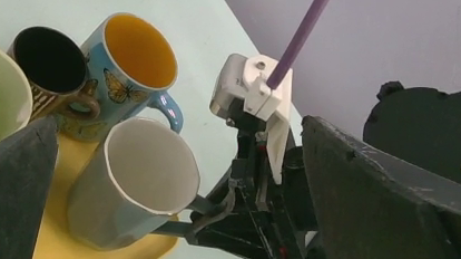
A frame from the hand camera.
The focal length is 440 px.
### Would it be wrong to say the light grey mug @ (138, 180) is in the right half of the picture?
yes

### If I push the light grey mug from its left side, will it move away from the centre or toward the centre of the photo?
toward the centre

